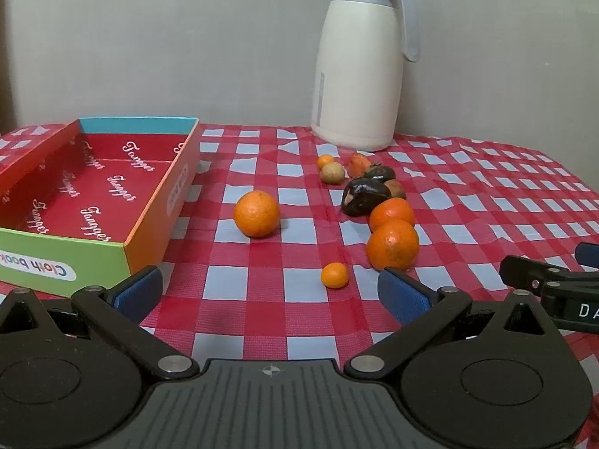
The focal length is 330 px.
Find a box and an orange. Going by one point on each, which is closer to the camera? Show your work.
Box: pixel (87, 208), depth: about 29.2 cm
Orange: pixel (255, 215), depth: about 26.4 cm
Comparison: 26.4 < 29.2
Closer: orange
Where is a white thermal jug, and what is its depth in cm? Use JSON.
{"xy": [370, 28], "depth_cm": 37.7}
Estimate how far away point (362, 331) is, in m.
0.194
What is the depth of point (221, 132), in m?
0.502
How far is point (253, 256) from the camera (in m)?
0.259
